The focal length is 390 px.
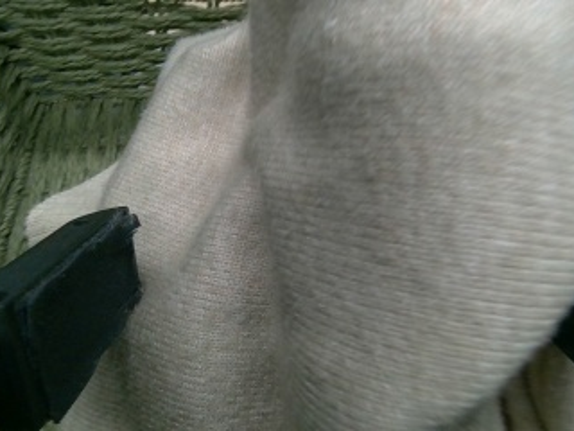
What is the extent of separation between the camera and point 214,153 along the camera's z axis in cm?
10.5

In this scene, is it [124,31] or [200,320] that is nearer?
[200,320]

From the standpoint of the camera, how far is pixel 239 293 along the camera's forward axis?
0.080 metres

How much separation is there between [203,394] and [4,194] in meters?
0.172

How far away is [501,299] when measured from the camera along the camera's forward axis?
0.159ft

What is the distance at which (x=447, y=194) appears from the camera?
0.049m

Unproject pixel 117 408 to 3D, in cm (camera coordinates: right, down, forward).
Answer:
(-3.7, 4.2, 8.5)

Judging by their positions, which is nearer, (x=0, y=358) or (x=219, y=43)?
(x=0, y=358)

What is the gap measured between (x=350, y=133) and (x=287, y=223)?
19mm

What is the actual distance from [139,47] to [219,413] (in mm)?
194

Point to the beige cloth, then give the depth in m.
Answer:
[404, 223], 0.051 m

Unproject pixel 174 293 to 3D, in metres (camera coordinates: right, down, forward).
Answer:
(-0.024, 0.017, 0.086)

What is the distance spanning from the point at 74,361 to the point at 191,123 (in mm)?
66

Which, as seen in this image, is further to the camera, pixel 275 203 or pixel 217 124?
pixel 217 124

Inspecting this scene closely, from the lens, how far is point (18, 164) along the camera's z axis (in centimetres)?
20.8

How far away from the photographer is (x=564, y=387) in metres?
0.083

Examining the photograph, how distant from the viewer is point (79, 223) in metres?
0.084

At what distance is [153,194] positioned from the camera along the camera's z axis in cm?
10.6
